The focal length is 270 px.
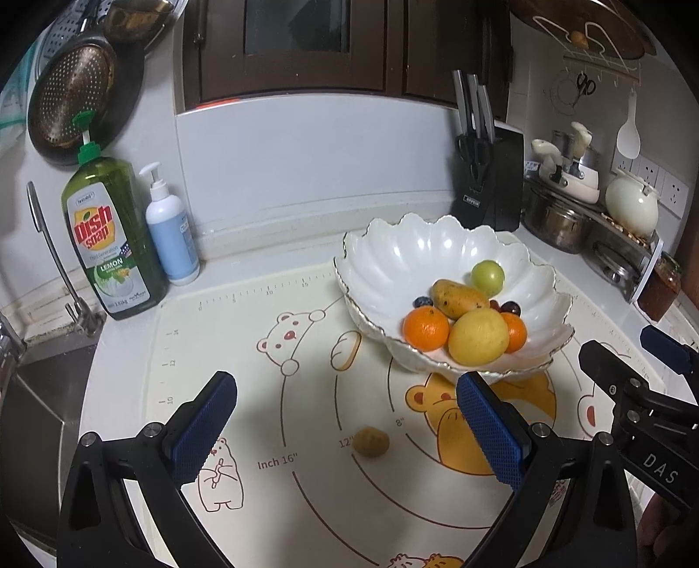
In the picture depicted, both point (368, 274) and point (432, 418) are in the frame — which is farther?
point (368, 274)

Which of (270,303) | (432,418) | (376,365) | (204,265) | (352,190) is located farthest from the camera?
(352,190)

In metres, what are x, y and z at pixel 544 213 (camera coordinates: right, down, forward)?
(0.468, -0.197, 0.485)

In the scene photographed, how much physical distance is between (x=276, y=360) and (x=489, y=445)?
0.23 meters

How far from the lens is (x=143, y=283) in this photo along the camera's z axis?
291mm

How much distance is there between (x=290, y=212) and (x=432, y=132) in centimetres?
31.9

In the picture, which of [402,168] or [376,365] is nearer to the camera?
[376,365]

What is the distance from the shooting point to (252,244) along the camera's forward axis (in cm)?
42.9

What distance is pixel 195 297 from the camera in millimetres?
338

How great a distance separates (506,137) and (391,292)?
0.38 m

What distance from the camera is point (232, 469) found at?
0.17 m

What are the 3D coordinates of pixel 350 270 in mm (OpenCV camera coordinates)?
(5, -30, 304)

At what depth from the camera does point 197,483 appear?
0.16 meters

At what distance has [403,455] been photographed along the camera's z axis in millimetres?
189

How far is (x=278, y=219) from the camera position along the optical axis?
16.93 inches

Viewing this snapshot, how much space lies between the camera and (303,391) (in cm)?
23.7

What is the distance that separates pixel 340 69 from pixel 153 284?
47.5 cm
